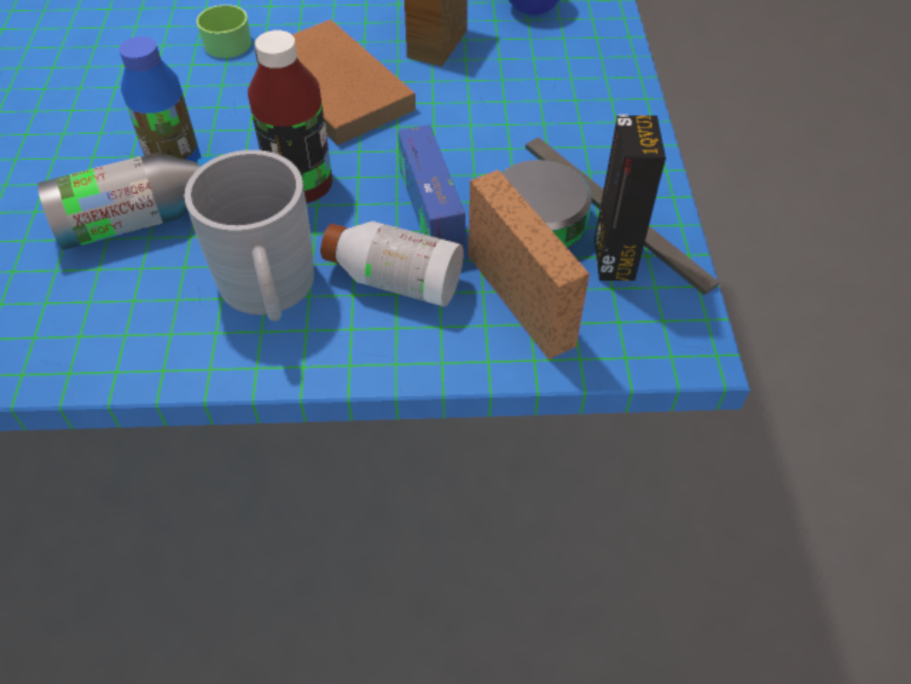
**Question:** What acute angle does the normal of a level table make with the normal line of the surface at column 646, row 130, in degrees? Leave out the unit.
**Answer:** 0

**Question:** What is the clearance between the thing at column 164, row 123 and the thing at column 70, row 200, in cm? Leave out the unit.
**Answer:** 1.7

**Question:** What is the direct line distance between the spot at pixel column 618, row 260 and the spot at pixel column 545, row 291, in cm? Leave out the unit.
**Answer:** 10.3

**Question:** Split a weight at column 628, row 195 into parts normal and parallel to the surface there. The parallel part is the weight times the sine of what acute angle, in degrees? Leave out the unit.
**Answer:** 90

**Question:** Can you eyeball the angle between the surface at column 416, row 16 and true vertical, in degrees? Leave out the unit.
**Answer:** 0

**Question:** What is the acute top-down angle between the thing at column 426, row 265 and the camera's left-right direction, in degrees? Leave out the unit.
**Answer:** 20

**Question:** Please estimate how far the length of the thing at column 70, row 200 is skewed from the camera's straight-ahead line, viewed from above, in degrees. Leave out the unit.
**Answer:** 67

